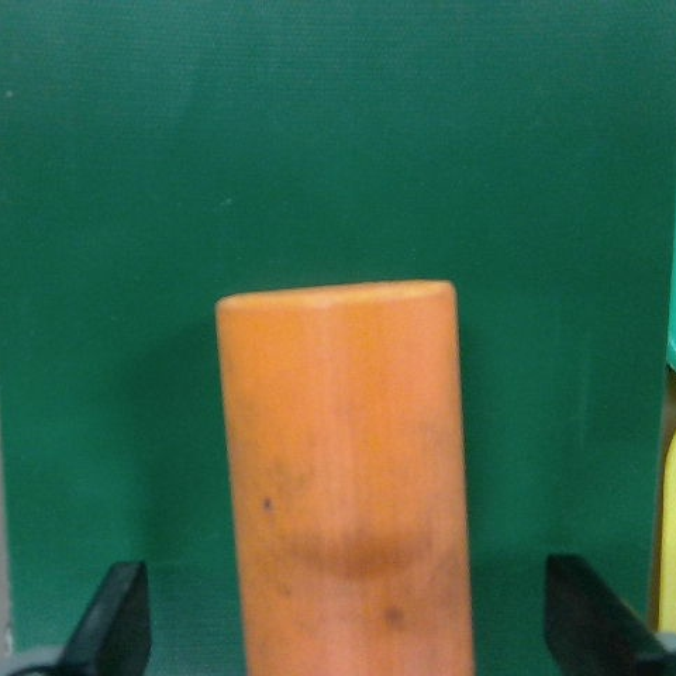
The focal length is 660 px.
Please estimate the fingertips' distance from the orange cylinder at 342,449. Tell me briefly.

Measured at the fingertips, my distance to the orange cylinder at 342,449 is 57mm.

